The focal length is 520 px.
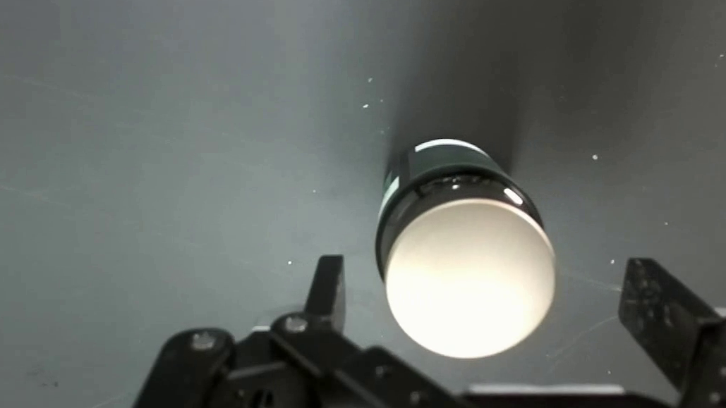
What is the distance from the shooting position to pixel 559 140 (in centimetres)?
26.3

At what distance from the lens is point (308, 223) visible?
0.933ft

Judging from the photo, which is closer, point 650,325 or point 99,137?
point 650,325

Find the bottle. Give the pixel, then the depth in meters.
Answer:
[468,258], 0.160 meters

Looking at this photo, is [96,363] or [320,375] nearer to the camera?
[320,375]

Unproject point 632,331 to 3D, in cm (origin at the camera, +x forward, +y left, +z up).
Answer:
(15.1, -8.1, -3.8)

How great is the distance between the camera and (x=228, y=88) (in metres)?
0.269

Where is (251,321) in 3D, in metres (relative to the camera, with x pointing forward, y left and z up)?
(0.303, 0.064, -0.069)

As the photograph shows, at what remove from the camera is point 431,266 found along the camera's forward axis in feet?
0.532

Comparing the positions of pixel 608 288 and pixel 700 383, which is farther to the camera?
pixel 608 288

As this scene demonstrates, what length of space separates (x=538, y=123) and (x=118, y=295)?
0.826 ft

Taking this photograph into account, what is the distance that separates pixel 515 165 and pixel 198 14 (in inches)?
6.92

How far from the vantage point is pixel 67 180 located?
0.942 feet

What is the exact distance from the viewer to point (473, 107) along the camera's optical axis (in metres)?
0.262

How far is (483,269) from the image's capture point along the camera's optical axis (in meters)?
0.161

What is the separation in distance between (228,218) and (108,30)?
10.9 cm

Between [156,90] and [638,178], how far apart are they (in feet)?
0.831

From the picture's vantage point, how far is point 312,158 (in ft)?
0.902
